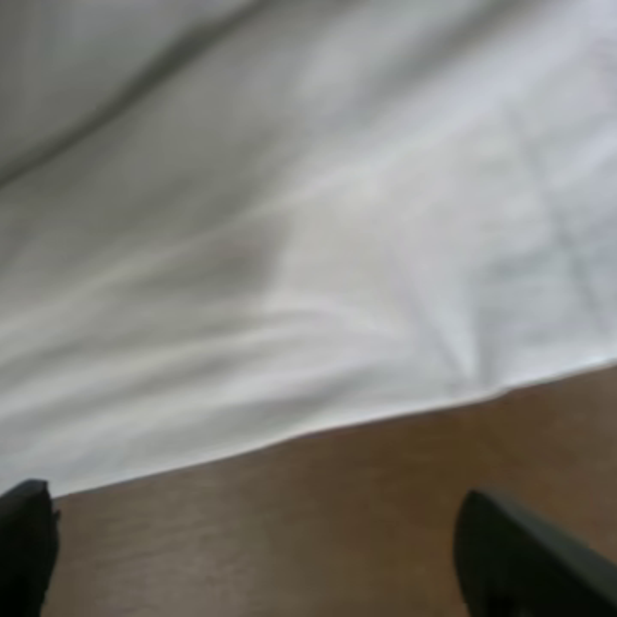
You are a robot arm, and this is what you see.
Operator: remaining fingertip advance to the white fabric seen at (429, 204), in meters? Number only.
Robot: 0.075
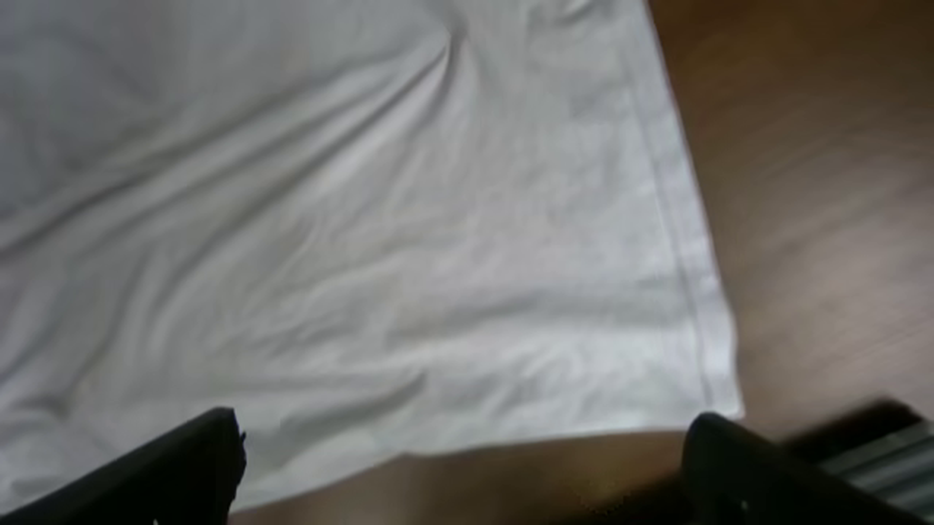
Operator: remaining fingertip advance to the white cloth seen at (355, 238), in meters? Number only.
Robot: 0.228
